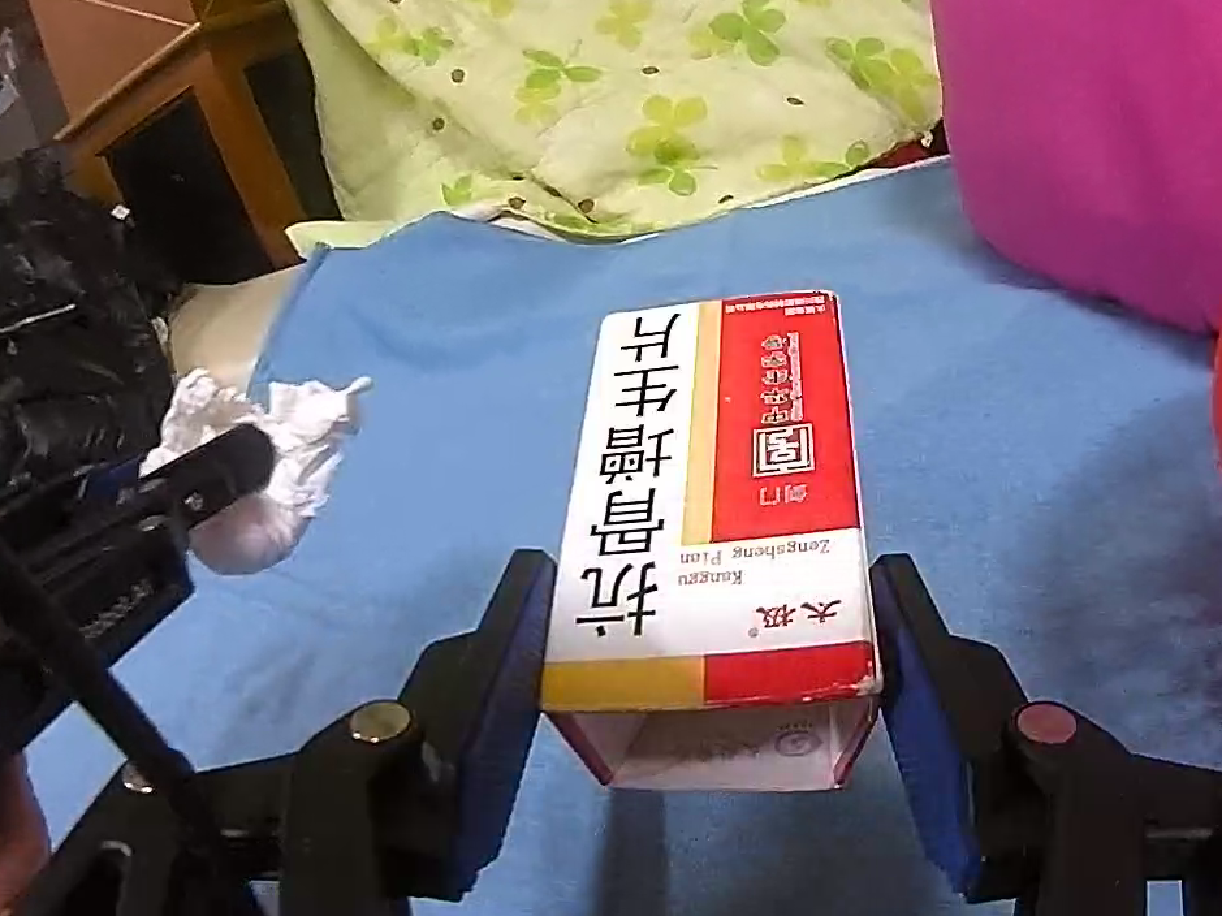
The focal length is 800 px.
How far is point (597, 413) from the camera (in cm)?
13.8
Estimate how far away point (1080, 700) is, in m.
0.233
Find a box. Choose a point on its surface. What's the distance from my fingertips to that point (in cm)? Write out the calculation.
Where the fingertips would meet: at (709, 578), depth ≈ 12.9 cm
Box: at (713, 630), depth ≈ 10.5 cm
Forward = object depth - fingertip depth = 10.5 - 12.9 = -2.4 cm
Right of the fingertips ≈ 0.0 cm
Down from the fingertips ≈ 0.1 cm
Distance = √(forward² + right² + down²) = √((-2.4)² + 0.0² + 0.1²) = 2.4 cm
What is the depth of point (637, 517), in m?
0.121
